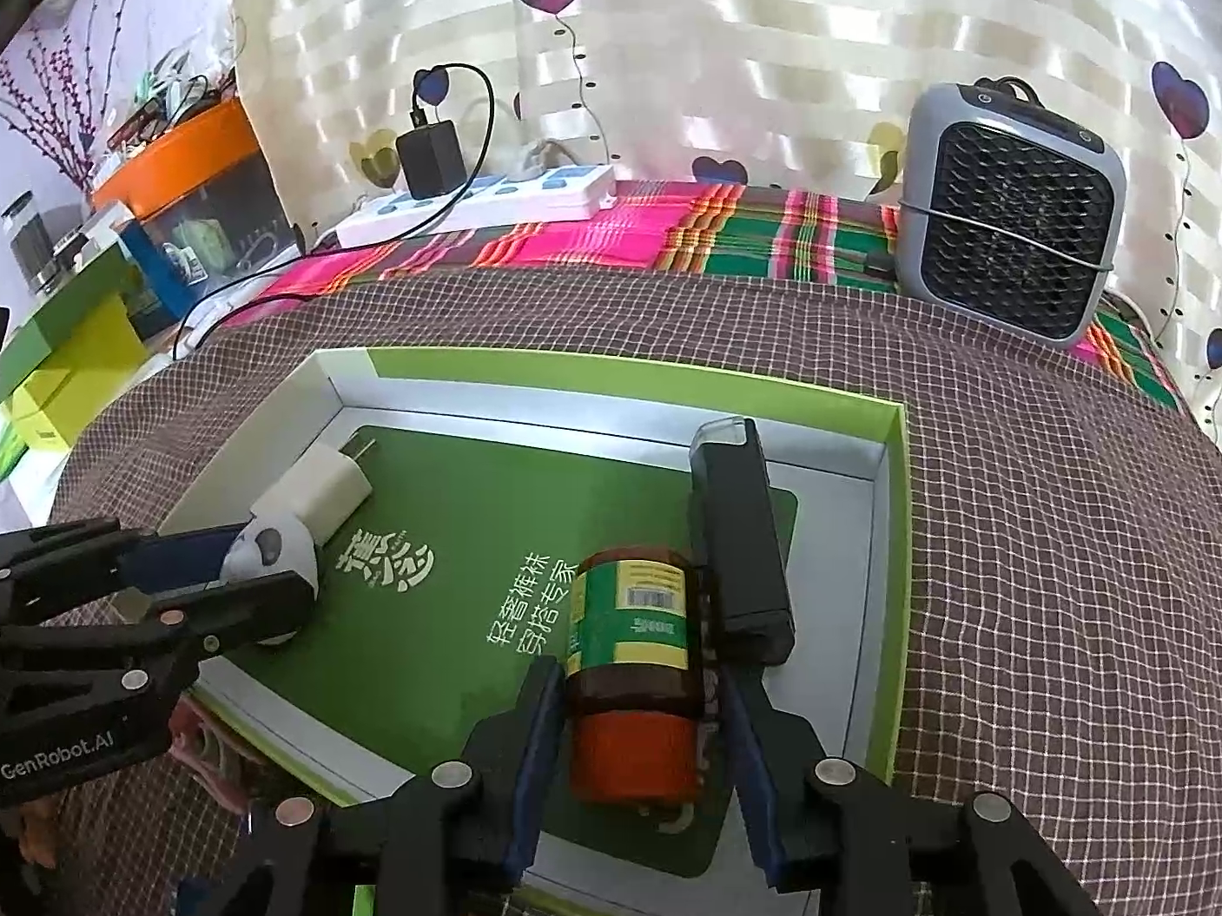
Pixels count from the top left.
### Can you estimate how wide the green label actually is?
2.5 cm

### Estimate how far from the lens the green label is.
11.2 cm

